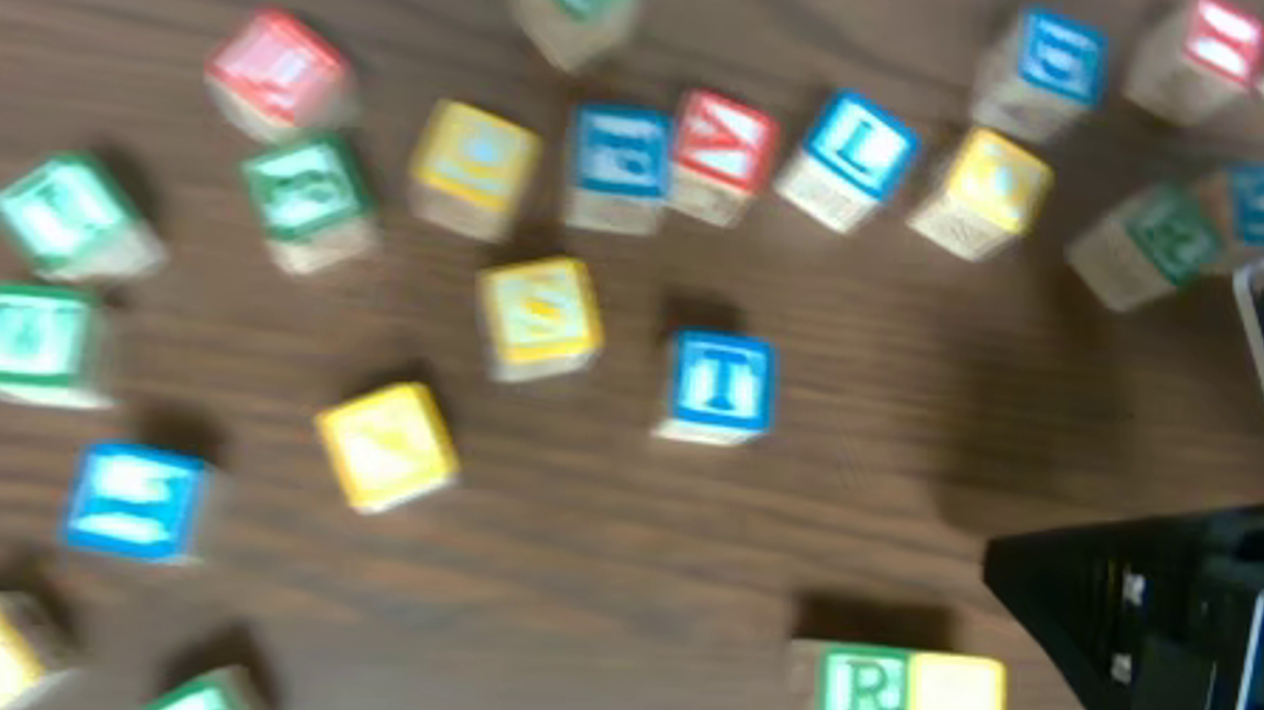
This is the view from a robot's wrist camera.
The yellow cube seen at (385,439) would end up on which side, right or left, if the picture were turned through 180°?
A. left B. right
Answer:
B
Taking x to grow rightward, would the offset dx = x_object - x_centre for the yellow cube seen at (385,439) be negative or positive?
A. positive B. negative
Answer:
B
